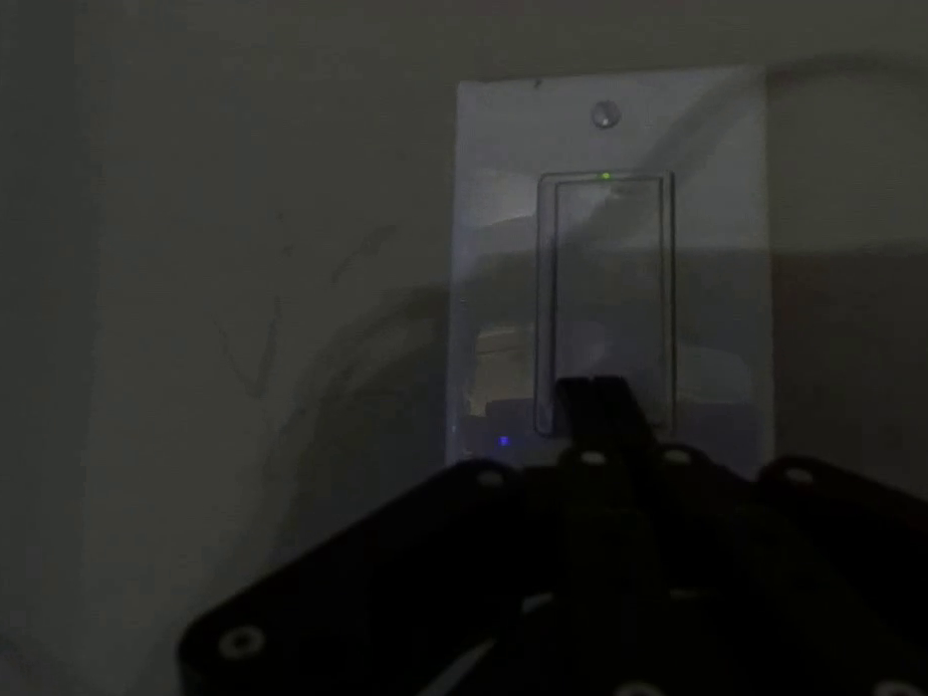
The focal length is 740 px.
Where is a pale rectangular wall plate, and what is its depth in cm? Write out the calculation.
Location: (614, 267)
Endpoints: (452, 270), (769, 270)
Span in the image = 769 - 452 = 317 px
Actual span ≈ 7.9 cm
Distance = focal length * actual span / span in the image = 740 * 7.9 / 317 = 18.4 cm
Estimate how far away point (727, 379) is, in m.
0.178
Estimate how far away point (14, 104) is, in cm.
23.3
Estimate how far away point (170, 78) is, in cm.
22.3
